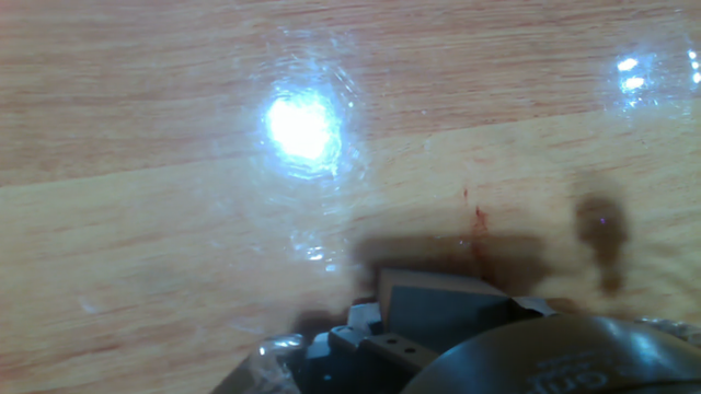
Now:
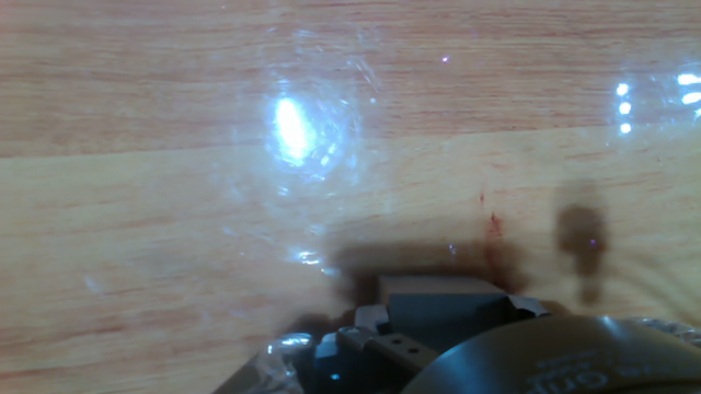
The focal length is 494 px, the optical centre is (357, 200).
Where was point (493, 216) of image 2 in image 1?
[478, 210]
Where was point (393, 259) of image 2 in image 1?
[382, 261]
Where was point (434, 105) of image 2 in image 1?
[412, 104]
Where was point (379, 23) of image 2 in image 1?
[351, 27]
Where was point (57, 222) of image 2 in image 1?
[49, 246]
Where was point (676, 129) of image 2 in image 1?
[660, 110]
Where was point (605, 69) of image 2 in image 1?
[583, 55]
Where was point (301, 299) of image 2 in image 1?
[293, 306]
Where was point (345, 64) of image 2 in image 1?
[320, 70]
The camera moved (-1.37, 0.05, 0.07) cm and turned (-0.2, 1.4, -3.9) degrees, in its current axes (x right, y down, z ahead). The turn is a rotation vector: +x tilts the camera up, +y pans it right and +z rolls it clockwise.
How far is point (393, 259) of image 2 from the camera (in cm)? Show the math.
Same point in image 1: (382, 261)
Lens distortion: small
With the camera's turn undone = (382, 261) rotated by (0.2, -1.4, 3.9) degrees = (366, 260)
Disparity in x = 366 - 393 = -27 px
Pixels from centre = 366 - 357 = 9 px
Depth = (focal length * move right - pixels from centre * move ahead) / disparity = (494 * (-1.37) - 9 * 0.07) / (-27) = (-676.78 - 0.63) / (-27) = -677.41 / (-27) = 25.1 cm
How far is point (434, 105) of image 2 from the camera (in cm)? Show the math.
Same point in image 1: (412, 104)
Lens distortion: small
With the camera's turn undone = (412, 104) rotated by (0.2, -1.4, 3.9) degrees = (406, 106)
Disparity in x = 406 - 434 = -28 px
Pixels from centre = 406 - 357 = 49 px
Depth = (focal length * move right - pixels from centre * move ahead) / disparity = (494 * (-1.37) - 49 * 0.07) / (-28) = (-676.78 - 3.43) / (-28) = -680.21 / (-28) = 24.3 cm
